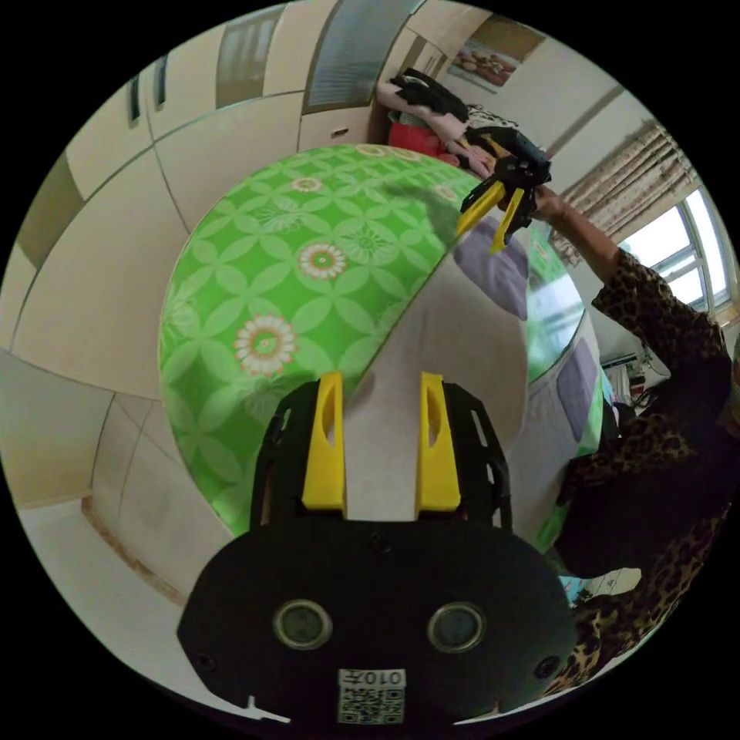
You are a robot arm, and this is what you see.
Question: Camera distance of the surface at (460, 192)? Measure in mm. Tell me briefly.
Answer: The surface at (460, 192) is at a depth of 426 millimeters.

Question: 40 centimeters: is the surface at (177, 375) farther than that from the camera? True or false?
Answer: False.

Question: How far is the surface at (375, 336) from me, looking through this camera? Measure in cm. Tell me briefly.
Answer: The surface at (375, 336) appears at a camera distance of 25.0 centimeters.

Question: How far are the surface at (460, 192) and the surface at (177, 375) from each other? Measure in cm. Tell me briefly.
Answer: A string stretched from the surface at (460, 192) to the surface at (177, 375) would measure 71.1 centimeters.

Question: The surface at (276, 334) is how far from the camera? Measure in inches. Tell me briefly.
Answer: Along the camera's viewing axis, the surface at (276, 334) is 8.6 inches out.

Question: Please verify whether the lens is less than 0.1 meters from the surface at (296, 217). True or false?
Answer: False.

